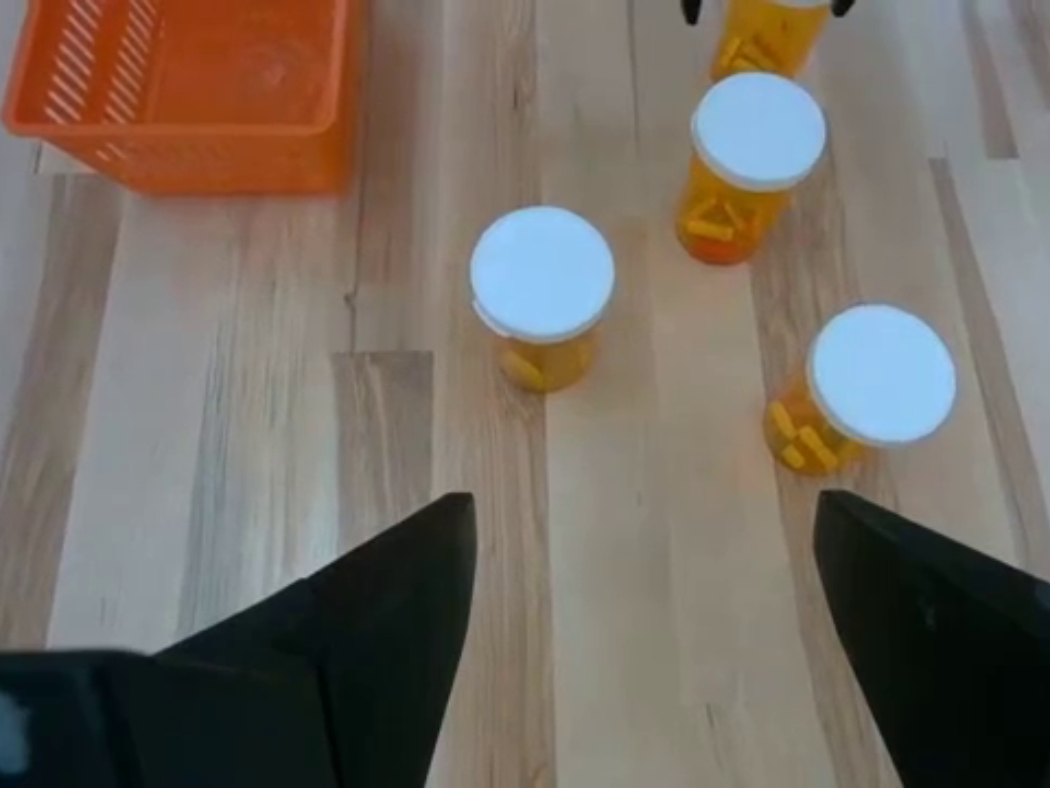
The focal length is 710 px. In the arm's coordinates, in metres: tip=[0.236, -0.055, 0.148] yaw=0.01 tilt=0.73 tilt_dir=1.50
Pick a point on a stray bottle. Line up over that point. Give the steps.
Stray bottle: pixel (755, 121)
Where the gripper would land: (588, 614)
Gap right in the image: about 0.053 m
Gap up in the image: about 0.155 m
Image right, in the arm's axes = (cos(yaw), sin(yaw)) = (cos(0.01), sin(0.01)) = (1.000, 0.010)
Image up, in the arm's axes = (-sin(yaw), cos(yaw)) = (-0.010, 1.000)
Move = gap right * image right + gap up * image up = 0.053 * (1.000, 0.010) + 0.155 * (-0.010, 1.000) = (0.051, 0.156) m
New position = tip + move = (0.236, -0.055) + (0.051, 0.156) = (0.287, 0.101) m
Length of the move = sqrt(0.051^2 + 0.156^2) = 0.164 m
Already lined up (within 0.02 m)? 0.164 >= 0.02, so no
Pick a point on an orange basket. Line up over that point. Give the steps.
Orange basket: pixel (187, 90)
Where the gripper would land: (588, 614)
Gap right in the image: about -0.178 m
Gap up in the image: about 0.218 m
Image right, in the arm's axes = (cos(yaw), sin(yaw)) = (cos(0.01), sin(0.01)) = (1.000, 0.010)
Image up, in the arm's axes = (-sin(yaw), cos(yaw)) = (-0.010, 1.000)
Move = gap right * image right + gap up * image up = -0.178 * (1.000, 0.010) + 0.218 * (-0.010, 1.000) = (-0.180, 0.216) m
New position = tip + move = (0.236, -0.055) + (-0.180, 0.216) = (0.056, 0.161) m
Length of the move = sqrt((-0.180)^2 + 0.216^2) = 0.281 m
Already lined up (within 0.02 m)? 0.281 >= 0.02, so no
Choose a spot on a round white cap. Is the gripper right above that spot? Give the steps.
Round white cap: pixel (882, 379)
Where the gripper would land: (588, 614)
Gap right in the image: about 0.085 m
Gap up in the image: about 0.062 m
Image right, in the arm's axes = (cos(yaw), sin(yaw)) = (cos(0.01), sin(0.01)) = (1.000, 0.010)
Image up, in the arm's axes = (-sin(yaw), cos(yaw)) = (-0.010, 1.000)
Move = gap right * image right + gap up * image up = 0.085 * (1.000, 0.010) + 0.062 * (-0.010, 1.000) = (0.084, 0.063) m
New position = tip + move = (0.236, -0.055) + (0.084, 0.063) = (0.320, 0.008) m
Length of the move = sqrt(0.084^2 + 0.063^2) = 0.105 m
Lined up (within 0.02 m)? 0.105 >= 0.02, so no
